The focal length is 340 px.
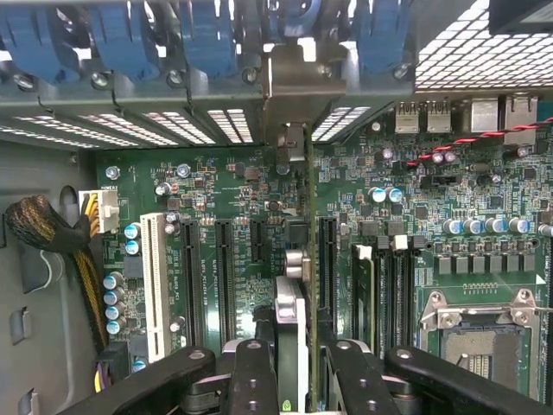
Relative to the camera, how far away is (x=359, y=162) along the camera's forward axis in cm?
20.3

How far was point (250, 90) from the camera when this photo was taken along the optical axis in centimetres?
9.4

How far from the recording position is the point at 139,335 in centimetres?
20.6

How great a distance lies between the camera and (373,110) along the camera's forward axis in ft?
0.376

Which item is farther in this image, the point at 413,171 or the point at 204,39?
the point at 413,171

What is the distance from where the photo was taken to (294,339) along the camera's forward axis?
0.424ft

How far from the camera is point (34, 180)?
0.516 ft

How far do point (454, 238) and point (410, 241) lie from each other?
3.6 cm

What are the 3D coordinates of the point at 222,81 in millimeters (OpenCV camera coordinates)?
(-15, -36, 93)

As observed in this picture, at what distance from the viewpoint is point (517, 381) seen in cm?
21.3

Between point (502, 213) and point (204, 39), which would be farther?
point (502, 213)

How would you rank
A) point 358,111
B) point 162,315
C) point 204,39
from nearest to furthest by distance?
point 204,39
point 358,111
point 162,315

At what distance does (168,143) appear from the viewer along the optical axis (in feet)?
0.607

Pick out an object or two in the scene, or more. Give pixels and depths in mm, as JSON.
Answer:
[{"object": "gpu", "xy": [290, 310], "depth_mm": 134}, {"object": "green motherboard", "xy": [225, 185], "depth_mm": 203}, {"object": "CPU socket", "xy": [479, 333], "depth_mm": 210}]

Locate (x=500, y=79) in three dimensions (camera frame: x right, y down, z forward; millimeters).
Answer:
(101, -59, 151)

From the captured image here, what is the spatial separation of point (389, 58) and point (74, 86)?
83 millimetres

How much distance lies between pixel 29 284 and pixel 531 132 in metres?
0.257
